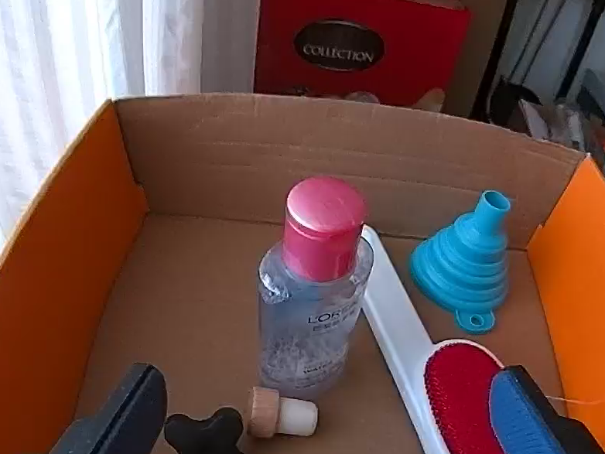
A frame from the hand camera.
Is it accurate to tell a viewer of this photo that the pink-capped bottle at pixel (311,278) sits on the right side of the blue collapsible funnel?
no
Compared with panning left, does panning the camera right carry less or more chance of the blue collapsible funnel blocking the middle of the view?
more
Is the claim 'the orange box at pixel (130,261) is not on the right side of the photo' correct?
yes
